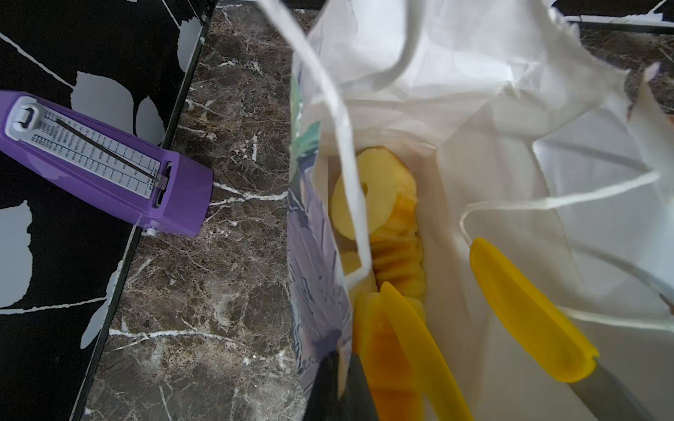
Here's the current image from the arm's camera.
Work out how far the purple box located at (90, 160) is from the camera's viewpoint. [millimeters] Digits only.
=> 250
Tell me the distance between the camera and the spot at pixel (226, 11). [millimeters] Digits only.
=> 474
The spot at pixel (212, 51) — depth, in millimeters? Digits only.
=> 454
